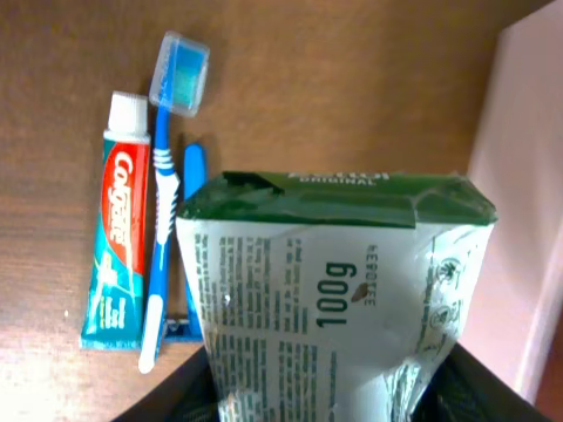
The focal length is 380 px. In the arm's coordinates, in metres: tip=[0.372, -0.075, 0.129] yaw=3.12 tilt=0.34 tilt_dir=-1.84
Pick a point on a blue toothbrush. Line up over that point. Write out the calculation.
Blue toothbrush: at (177, 83)
Spot straight below the gripper: (330, 346)
Error right in the image ≈ -0.070 m
Error up in the image ≈ 0.086 m
Image right, in the arm's axes = (cos(yaw), sin(yaw)) = (cos(3.12), sin(3.12)) = (-1.000, 0.022)
Image up, in the arm's axes = (-sin(yaw), cos(yaw)) = (-0.022, -1.000)
Move = error right × image right + error up × image up = -0.070 × (-1.000, 0.022) + 0.086 × (-0.022, -1.000) = (0.068, -0.088) m
New position = tip + move = (0.372, -0.075) + (0.068, -0.088) = (0.440, -0.163) m
Distance to move = √(0.068² + (-0.088)²) = 0.111 m
Already lined up (within 0.02 m)? 0.111 ≥ 0.02, so no
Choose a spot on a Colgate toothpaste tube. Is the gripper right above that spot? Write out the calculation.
Colgate toothpaste tube: at (113, 326)
Spot straight below the gripper: (330, 346)
Error right in the image ≈ -0.112 m
Error up in the image ≈ -0.046 m (measured in the arm's xy plane; from this camera angle, the point appears above the landing spot)
Image right, in the arm's axes = (cos(yaw), sin(yaw)) = (cos(3.12), sin(3.12)) = (-1.000, 0.022)
Image up, in the arm's axes = (-sin(yaw), cos(yaw)) = (-0.022, -1.000)
Move = error right × image right + error up × image up = -0.112 × (-1.000, 0.022) + (-0.046) × (-0.022, -1.000) = (0.113, 0.044) m
New position = tip + move = (0.372, -0.075) + (0.113, 0.044) = (0.485, -0.031) m
Distance to move = √(0.113² + 0.044²) = 0.121 m
Lined up (within 0.02 m)? 0.121 ≥ 0.02, so no
